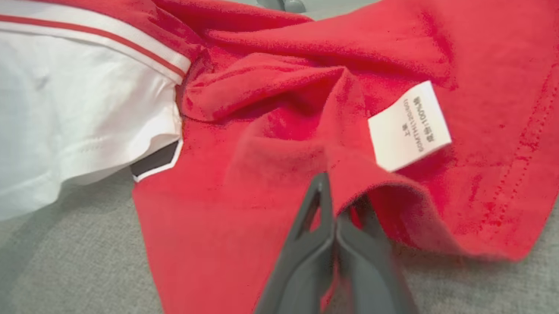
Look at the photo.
Would point (28, 299) be farther from the viewpoint than point (476, 255)? Yes.
What distance separates point (524, 20) from the camera? Answer in cm. Roughly is fine. 13 cm.
Depth ordering question: point (394, 64) in front of point (496, 161) relative to the camera? No.
Point (499, 188) closer than point (290, 184)? Yes.
